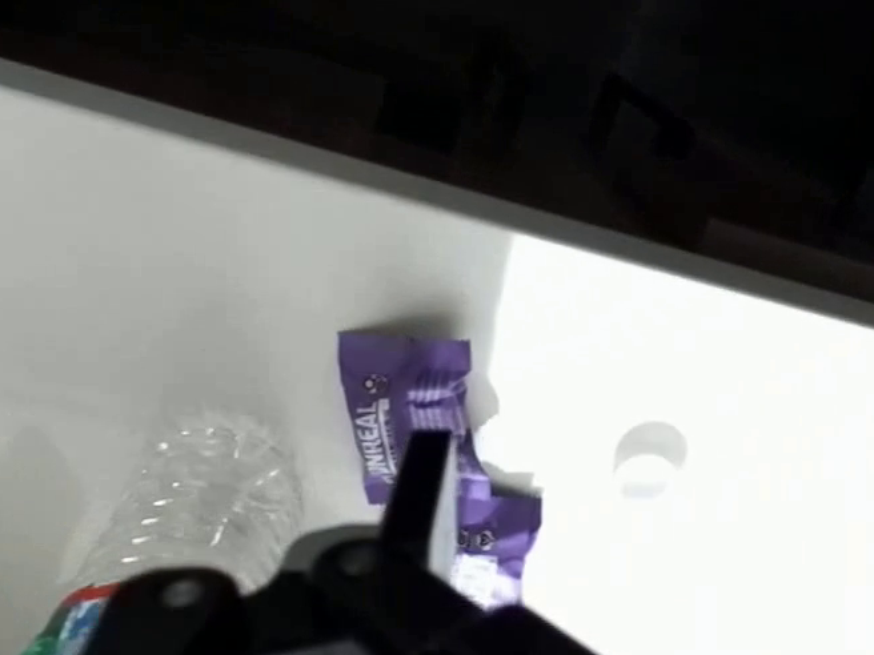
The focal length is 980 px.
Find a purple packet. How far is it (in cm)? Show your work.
Pixel: (403, 373)
Edges: (350, 422), (464, 407)
Apparent size = √((464 − 350)² + (422 − 407)²) = 115 px
Actual size ≈ 4.0 cm
Depth = focal length × actual size ÷ apparent size = 980 × 4.0 ÷ 115 = 34.1 cm
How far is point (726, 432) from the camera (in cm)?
38.6
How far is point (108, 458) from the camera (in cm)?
35.5
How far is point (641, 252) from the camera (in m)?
0.361
